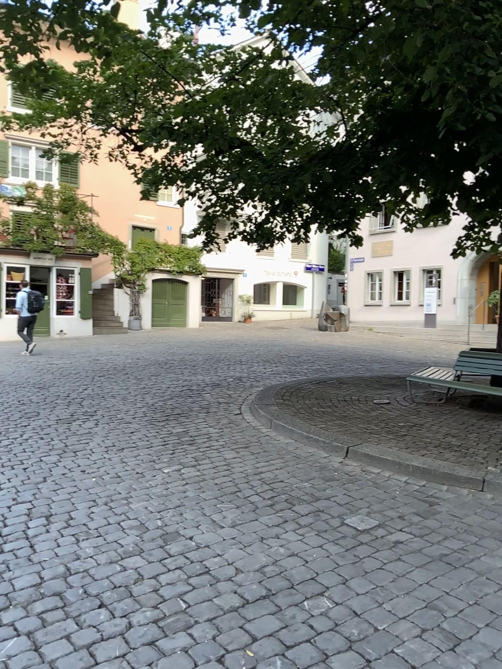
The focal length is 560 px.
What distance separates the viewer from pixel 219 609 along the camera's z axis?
2549 millimetres

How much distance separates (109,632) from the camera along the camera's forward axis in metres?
2.38

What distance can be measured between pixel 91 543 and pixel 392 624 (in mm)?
1711

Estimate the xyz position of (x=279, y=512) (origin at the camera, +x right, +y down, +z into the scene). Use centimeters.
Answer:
(18, 119, 368)

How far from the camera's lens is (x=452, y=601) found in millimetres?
2637

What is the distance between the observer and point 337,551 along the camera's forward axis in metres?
3.12

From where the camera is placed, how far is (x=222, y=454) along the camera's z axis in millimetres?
4922

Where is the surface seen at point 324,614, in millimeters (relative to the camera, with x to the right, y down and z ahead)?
(327, 1278, 2518)

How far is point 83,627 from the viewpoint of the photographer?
2.42m

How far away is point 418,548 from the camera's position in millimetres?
3170

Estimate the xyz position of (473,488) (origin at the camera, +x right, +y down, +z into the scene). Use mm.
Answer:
(1643, 1161, 4125)

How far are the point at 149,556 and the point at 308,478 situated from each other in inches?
65.1

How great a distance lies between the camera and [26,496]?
3920mm

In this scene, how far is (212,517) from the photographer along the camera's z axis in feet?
11.7
